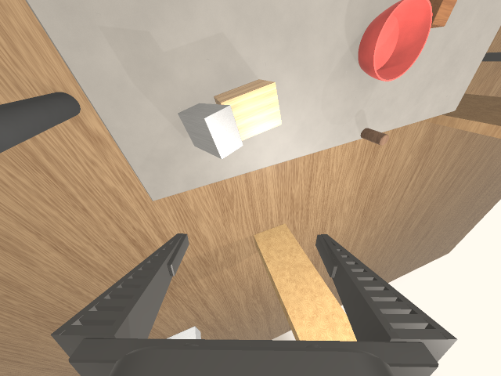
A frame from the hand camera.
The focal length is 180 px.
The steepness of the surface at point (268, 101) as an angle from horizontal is 0°.
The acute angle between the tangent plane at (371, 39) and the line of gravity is 11°.
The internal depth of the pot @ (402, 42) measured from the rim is 4.2 cm.
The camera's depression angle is 51°.
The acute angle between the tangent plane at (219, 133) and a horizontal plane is 21°.
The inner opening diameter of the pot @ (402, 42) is 10.1 cm.
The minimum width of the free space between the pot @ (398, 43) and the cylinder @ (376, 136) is 10.3 cm.
